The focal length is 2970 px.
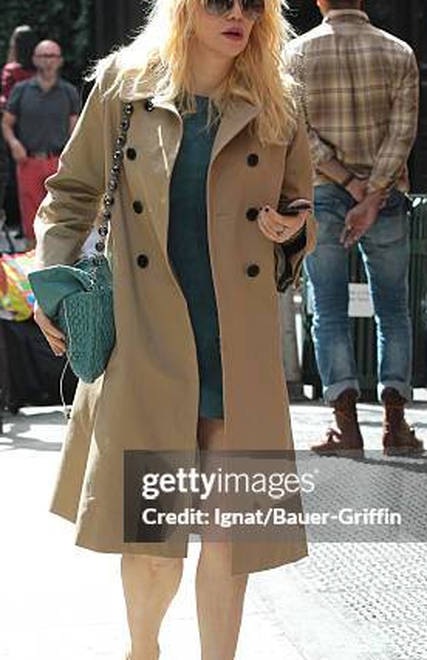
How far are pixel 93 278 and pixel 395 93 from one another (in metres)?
5.37

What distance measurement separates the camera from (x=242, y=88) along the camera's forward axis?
695cm

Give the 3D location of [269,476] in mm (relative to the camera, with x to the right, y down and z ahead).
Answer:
(133, 345, 6984)

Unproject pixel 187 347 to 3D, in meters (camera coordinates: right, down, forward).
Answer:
(-0.06, 0.04, 6.83)

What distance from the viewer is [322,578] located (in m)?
9.59

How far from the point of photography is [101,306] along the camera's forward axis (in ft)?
22.5

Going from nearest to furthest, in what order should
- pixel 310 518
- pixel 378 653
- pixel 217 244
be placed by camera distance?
pixel 217 244 → pixel 378 653 → pixel 310 518

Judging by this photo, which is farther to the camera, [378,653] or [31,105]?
[31,105]

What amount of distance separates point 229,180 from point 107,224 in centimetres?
38

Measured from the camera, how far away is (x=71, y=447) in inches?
280

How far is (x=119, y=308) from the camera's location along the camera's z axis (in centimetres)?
689

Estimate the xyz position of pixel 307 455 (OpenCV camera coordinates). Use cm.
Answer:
(39, 52, 1239)

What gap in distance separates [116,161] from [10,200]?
59.0ft

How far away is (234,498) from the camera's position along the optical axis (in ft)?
22.6

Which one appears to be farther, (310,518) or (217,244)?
(310,518)

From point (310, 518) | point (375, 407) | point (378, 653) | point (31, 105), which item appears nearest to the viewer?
point (378, 653)

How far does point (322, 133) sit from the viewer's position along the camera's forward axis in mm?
12143

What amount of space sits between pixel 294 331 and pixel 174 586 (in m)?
7.61

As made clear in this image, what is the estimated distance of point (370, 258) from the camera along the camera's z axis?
12.4 meters

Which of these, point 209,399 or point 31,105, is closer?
point 209,399

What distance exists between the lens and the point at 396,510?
10834 mm

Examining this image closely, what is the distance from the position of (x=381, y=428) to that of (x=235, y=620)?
6.52 m

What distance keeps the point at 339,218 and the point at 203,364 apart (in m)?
5.31
